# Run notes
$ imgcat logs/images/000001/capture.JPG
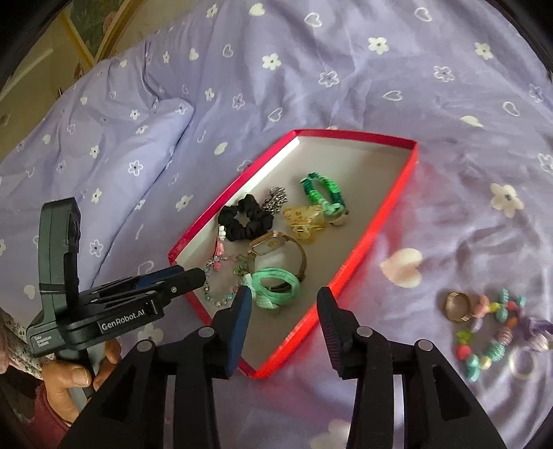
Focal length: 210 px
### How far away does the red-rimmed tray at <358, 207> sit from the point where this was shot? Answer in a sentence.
It's 0.207 m away.

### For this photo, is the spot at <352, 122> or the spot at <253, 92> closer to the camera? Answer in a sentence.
The spot at <352, 122> is nearer the lens.

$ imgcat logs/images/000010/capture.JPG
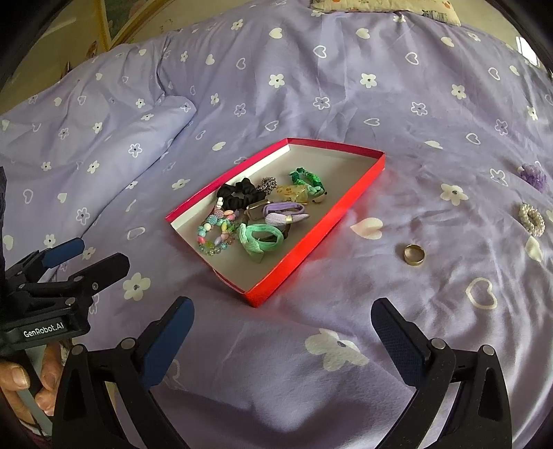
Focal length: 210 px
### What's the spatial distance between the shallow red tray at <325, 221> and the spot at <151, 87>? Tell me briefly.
approx 0.918 m

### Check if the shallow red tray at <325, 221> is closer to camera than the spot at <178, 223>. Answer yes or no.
yes

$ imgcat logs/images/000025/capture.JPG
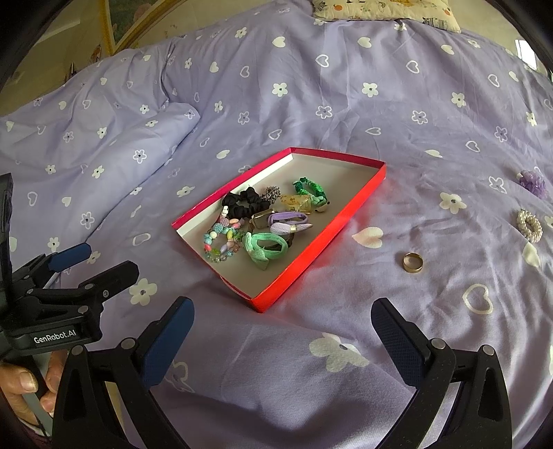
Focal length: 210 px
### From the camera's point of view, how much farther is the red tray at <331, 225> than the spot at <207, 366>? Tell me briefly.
Around 0.086 m, I think.

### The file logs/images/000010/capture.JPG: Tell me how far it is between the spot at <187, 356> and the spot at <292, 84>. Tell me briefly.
0.592 m or so.

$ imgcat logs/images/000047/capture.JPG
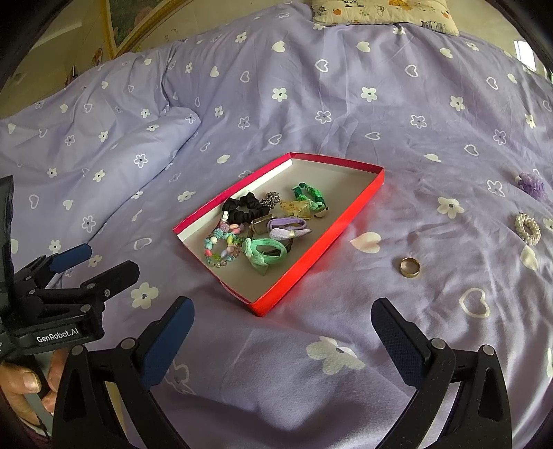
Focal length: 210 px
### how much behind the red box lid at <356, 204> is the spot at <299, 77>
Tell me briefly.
Roughly 0.196 m.

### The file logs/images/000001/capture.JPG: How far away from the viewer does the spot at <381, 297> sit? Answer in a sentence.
I'd estimate 0.143 m.

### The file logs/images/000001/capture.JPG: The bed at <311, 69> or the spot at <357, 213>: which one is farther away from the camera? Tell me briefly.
Probably the bed at <311, 69>.

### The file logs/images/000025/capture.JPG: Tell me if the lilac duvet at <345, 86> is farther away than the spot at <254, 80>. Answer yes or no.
no

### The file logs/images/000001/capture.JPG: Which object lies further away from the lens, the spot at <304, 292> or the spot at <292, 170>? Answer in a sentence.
The spot at <292, 170> lies farther out.

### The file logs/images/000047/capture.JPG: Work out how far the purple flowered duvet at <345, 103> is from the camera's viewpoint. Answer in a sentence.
The purple flowered duvet at <345, 103> sits about 0.439 m away.

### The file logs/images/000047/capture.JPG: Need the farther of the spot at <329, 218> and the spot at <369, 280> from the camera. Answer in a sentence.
The spot at <329, 218> is further.

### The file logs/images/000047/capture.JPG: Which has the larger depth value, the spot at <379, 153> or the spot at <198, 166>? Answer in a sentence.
That would be the spot at <198, 166>.

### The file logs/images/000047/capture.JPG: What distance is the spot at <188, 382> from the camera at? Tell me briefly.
About 0.133 m.

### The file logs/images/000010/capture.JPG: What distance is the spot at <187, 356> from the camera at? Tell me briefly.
About 0.134 m from the camera.

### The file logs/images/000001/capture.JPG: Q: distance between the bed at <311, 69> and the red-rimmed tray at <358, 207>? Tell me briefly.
Close to 0.350 m.

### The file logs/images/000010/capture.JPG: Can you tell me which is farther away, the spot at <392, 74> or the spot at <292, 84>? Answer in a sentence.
The spot at <292, 84> is farther.

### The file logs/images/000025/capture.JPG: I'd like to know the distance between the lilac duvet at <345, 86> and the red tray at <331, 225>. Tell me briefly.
Best guess: 0.423 m.

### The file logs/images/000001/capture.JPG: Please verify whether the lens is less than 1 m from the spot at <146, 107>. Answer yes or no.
yes

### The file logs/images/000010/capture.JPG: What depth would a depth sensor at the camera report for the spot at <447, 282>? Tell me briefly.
0.143 m, roughly.

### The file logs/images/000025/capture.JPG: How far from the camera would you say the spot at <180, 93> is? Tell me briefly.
Approximately 0.618 m.

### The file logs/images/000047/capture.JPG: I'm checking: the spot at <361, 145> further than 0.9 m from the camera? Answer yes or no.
no

